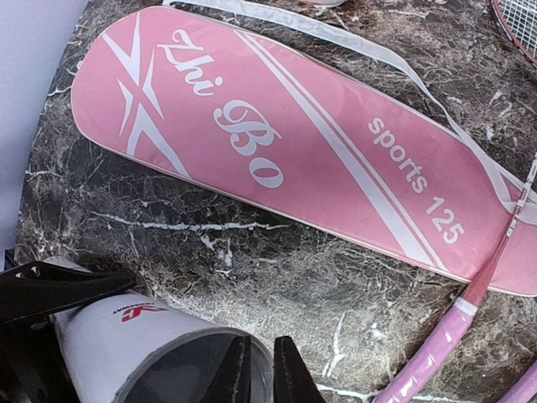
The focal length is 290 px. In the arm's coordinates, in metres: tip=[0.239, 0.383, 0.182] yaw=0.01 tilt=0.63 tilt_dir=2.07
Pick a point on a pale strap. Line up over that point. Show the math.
Pale strap: pixel (288, 18)
Where the gripper would land: (322, 277)
Gap right in the image ≈ -0.020 m
Gap up in the image ≈ 0.274 m
Image right, in the arm's axes = (cos(yaw), sin(yaw)) = (cos(0.01), sin(0.01)) = (1.000, 0.010)
Image up, in the arm's axes = (-sin(yaw), cos(yaw)) = (-0.010, 1.000)
Move = gap right × image right + gap up × image up = -0.020 × (1.000, 0.010) + 0.274 × (-0.010, 1.000) = (-0.023, 0.274) m
New position = tip + move = (0.239, 0.383) + (-0.023, 0.274) = (0.216, 0.657) m
Distance to move = √((-0.023)² + 0.274²) = 0.275 m
Lined up before the move (within 0.02 m)? 0.275 ≥ 0.02, so no
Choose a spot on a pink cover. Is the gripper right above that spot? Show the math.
Pink cover: pixel (195, 96)
Where the gripper would land: (322, 277)
Gap right in the image ≈ -0.134 m
Gap up in the image ≈ 0.194 m
Image right, in the arm's axes = (cos(yaw), sin(yaw)) = (cos(0.01), sin(0.01)) = (1.000, 0.010)
Image up, in the arm's axes = (-sin(yaw), cos(yaw)) = (-0.010, 1.000)
Move = gap right × image right + gap up × image up = -0.134 × (1.000, 0.010) + 0.194 × (-0.010, 1.000) = (-0.136, 0.193) m
New position = tip + move = (0.239, 0.383) + (-0.136, 0.193) = (0.103, 0.576) m
Distance to move = √((-0.136)² + 0.193²) = 0.236 m
Lined up (within 0.02 m)? 0.236 ≥ 0.02, so no
